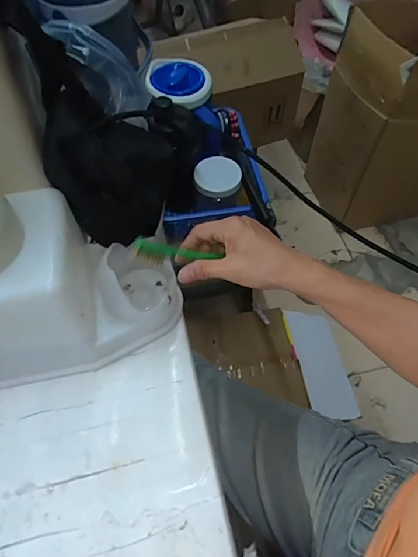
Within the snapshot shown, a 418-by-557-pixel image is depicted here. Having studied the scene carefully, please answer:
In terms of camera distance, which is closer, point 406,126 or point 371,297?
point 371,297

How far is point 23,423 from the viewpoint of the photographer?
409 mm

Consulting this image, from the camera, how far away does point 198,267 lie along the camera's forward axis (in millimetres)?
388

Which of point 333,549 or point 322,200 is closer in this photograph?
point 333,549

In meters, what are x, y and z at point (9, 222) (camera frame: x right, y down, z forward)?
(-0.169, -0.047, 0.328)

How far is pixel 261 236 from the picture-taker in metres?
0.386

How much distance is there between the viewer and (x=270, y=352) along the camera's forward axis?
41.30 inches

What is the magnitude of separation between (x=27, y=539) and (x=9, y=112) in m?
0.388

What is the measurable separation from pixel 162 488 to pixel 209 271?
21.8cm

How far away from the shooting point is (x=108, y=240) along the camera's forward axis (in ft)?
1.401

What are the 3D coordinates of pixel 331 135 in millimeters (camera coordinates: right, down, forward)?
(450, -527, 1424)

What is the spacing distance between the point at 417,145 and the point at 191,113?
3.081 feet

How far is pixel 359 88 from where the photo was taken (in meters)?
1.182

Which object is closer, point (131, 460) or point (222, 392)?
point (131, 460)

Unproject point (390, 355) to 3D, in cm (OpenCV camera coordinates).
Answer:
(17.2, 7.4, 36.8)

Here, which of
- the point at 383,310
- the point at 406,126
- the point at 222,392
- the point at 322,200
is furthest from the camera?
the point at 322,200

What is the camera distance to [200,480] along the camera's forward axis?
1.253ft

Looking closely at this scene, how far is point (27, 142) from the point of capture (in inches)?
14.33

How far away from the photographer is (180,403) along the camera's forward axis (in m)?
0.426

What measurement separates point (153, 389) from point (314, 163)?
1.428 metres

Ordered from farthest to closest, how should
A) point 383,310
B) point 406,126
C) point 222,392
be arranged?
point 406,126 > point 222,392 > point 383,310

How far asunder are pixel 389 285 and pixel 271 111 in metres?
0.812

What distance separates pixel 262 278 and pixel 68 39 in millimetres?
354
